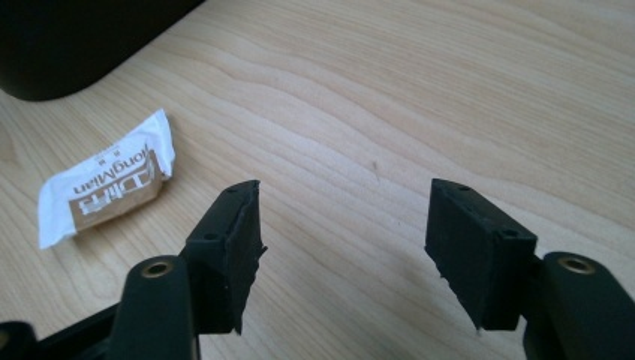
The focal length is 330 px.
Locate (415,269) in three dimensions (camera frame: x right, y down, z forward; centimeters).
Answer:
(3.6, 3.3, 11.9)

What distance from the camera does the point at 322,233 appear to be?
0.426 feet

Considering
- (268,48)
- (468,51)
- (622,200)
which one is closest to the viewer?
(622,200)

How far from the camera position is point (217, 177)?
149 mm

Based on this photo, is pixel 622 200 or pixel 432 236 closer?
pixel 432 236

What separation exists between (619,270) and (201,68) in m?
0.21

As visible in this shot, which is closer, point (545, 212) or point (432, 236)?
point (432, 236)

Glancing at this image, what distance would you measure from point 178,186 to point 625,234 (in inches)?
6.99

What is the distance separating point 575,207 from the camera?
12.3 cm

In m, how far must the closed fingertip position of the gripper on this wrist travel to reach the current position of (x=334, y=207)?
0.02

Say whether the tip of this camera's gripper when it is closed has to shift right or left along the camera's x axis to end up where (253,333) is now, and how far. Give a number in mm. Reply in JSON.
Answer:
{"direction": "left", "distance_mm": 31}

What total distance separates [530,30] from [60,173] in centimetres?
25.0

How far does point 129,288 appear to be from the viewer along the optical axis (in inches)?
2.30

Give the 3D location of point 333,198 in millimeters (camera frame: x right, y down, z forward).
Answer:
(7, 8, 137)

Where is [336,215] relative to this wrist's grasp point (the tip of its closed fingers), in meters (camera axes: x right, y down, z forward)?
(-0.001, 0.008, 0.021)

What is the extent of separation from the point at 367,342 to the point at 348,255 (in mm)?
30

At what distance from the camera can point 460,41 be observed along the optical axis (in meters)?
0.18

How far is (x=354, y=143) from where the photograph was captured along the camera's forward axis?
0.15 meters

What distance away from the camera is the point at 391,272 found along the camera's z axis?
4.69 inches

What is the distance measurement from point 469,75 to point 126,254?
0.18 meters

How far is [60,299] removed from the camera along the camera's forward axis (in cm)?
12.9

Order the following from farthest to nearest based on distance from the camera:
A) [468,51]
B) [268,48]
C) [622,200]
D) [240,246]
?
[268,48] > [468,51] > [622,200] > [240,246]

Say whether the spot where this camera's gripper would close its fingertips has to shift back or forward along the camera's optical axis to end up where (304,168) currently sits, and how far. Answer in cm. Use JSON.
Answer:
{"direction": "forward", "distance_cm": 3.4}

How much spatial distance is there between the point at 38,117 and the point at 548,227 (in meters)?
0.26

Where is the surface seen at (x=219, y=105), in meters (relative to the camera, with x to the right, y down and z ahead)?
(-0.052, -0.039, 0.172)

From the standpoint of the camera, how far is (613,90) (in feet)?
0.48

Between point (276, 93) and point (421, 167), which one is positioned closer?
point (421, 167)
